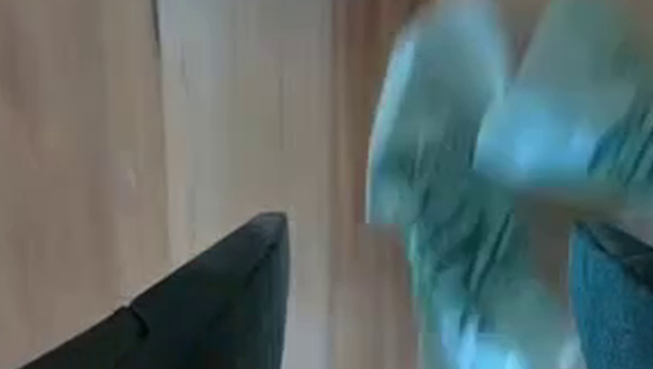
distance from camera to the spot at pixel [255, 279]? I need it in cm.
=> 9 centimeters.
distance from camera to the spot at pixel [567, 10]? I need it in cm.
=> 11 centimeters.
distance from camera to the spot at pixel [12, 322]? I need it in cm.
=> 13 centimeters.
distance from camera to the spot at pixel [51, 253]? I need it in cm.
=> 13 centimeters.
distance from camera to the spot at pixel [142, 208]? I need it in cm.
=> 13 centimeters.
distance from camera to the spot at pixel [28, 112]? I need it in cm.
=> 12 centimeters.
